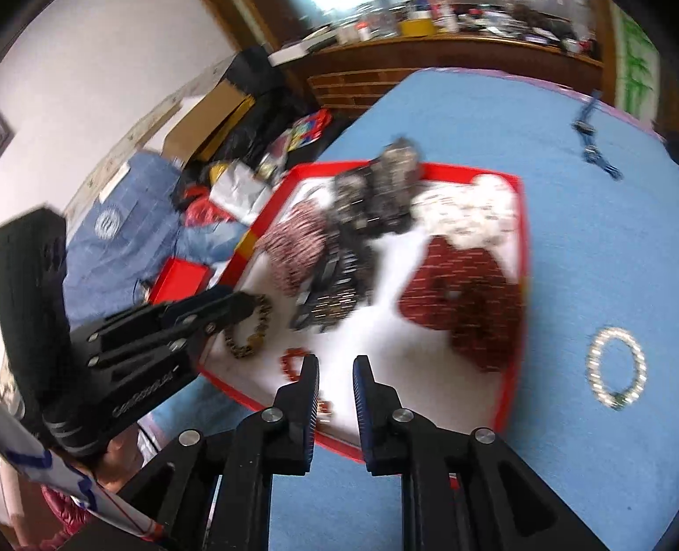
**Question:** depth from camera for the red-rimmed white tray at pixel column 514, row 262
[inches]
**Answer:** 7.5 inches.

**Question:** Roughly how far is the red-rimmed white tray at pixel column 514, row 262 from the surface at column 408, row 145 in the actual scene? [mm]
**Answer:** 133 millimetres.

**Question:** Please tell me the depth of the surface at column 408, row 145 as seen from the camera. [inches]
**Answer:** 8.3 inches.

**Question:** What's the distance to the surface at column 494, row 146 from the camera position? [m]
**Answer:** 0.285 metres.

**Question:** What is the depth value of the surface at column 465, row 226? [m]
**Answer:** 0.193 metres.

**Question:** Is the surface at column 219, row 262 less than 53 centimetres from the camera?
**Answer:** Nope.

